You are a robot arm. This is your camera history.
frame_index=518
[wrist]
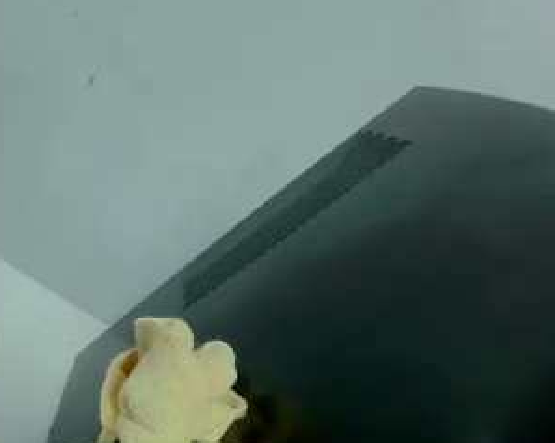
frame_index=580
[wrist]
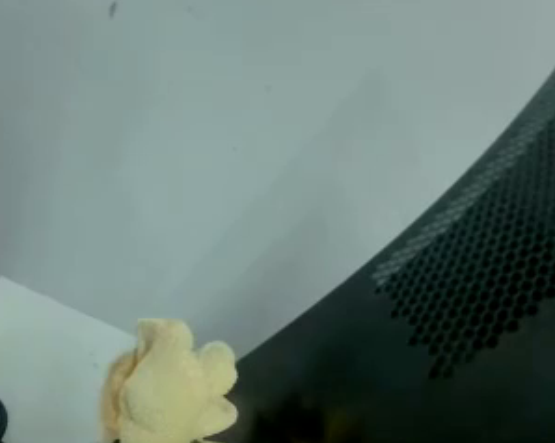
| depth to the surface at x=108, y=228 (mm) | 287 |
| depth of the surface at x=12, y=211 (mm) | 231 |
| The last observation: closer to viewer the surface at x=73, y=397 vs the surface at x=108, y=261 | surface at x=73, y=397 |
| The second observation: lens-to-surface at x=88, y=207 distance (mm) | 271 |
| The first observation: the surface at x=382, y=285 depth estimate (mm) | 127 |
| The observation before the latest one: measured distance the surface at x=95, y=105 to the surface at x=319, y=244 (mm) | 363 |
